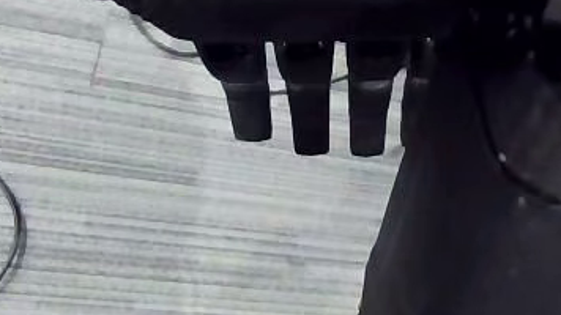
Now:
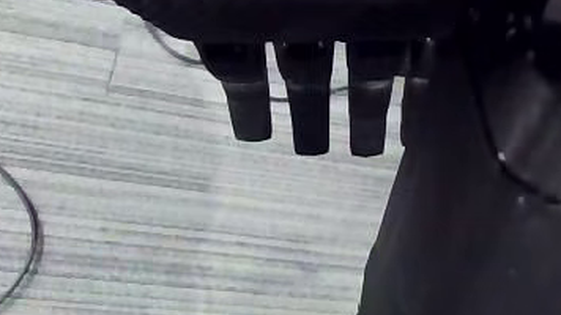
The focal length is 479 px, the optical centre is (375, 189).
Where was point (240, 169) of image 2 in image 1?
[228, 162]
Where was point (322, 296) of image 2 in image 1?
[310, 290]
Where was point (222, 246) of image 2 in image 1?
[209, 240]
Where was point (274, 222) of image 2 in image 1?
[262, 216]
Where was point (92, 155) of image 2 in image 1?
[76, 148]
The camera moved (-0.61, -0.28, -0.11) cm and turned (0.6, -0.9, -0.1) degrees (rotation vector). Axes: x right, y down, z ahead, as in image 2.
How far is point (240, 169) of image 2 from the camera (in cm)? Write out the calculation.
Same point in image 1: (228, 162)
Lens distortion: small
With the camera's turn undone = (228, 162) rotated by (-0.6, 0.9, 0.1) degrees = (236, 167)
Disparity in x = 236 - 240 = -4 px, too small to triangulate
Depth by eye ≈ 66.8 cm
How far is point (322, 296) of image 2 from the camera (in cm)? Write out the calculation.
Same point in image 1: (310, 290)
Lens distortion: small
With the camera's turn undone = (310, 290) rotated by (-0.6, 0.9, 0.1) degrees = (317, 295)
Disparity in x = 317 - 322 = -5 px, too small to triangulate
Depth by eye ≈ 64.5 cm
